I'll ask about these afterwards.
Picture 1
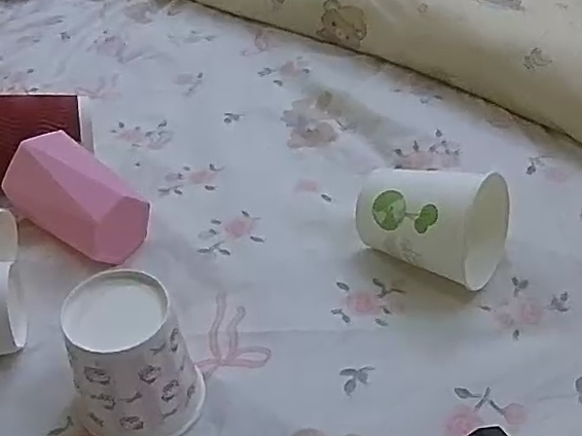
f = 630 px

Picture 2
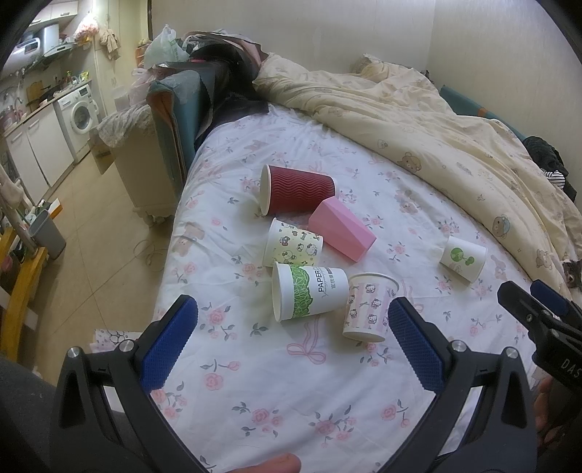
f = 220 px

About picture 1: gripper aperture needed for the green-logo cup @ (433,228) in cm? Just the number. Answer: 6
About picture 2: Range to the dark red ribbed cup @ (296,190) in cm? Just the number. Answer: 35
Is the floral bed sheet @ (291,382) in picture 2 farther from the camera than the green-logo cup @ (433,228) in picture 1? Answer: no
